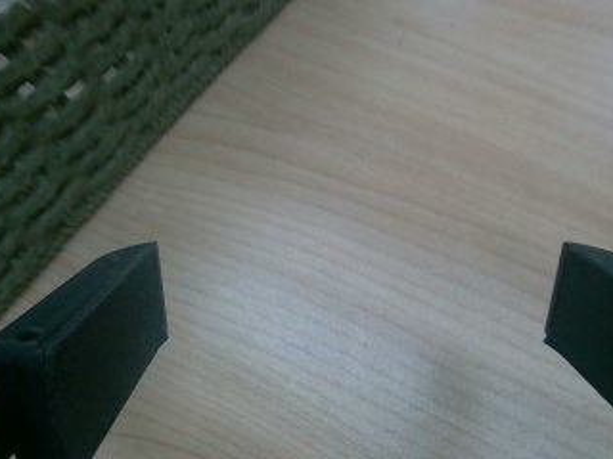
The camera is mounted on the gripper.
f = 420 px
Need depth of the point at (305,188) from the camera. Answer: 16.2 centimetres
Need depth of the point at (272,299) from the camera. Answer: 14.1 centimetres
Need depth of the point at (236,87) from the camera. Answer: 18.9 centimetres
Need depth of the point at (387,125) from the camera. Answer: 17.6 centimetres
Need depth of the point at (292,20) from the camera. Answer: 21.1 centimetres
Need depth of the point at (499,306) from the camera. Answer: 13.8 centimetres
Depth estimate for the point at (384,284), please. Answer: 14.3 centimetres
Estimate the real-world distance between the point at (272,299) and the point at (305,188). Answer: 4.6 centimetres
